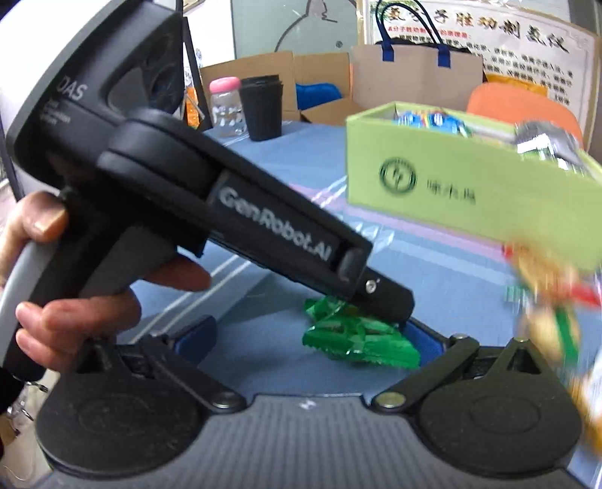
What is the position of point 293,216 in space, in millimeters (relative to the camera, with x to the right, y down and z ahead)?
(-5, -11, 83)

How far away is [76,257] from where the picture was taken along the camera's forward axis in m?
0.08

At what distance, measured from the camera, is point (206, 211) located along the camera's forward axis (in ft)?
0.23

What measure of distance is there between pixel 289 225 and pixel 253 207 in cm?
1.2

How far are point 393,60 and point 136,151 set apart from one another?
921 mm

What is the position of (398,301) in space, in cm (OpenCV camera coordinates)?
(3.8, 2.2, 11.6)

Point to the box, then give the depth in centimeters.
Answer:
[451, 180], 21.7 centimeters

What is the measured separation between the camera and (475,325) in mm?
158

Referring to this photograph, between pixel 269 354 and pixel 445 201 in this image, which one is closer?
pixel 269 354

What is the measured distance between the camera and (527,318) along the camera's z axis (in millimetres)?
132

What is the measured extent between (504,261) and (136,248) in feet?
0.85

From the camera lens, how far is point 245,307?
0.611 feet

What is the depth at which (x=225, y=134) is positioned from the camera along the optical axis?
21.82 inches

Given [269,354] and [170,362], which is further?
[269,354]

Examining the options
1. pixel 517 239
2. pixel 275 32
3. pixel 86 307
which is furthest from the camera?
pixel 275 32

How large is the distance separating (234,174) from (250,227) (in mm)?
16

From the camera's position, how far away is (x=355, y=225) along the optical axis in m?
0.26

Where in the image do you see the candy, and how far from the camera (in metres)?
(358, 338), 0.120 metres

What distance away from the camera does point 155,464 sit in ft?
0.10
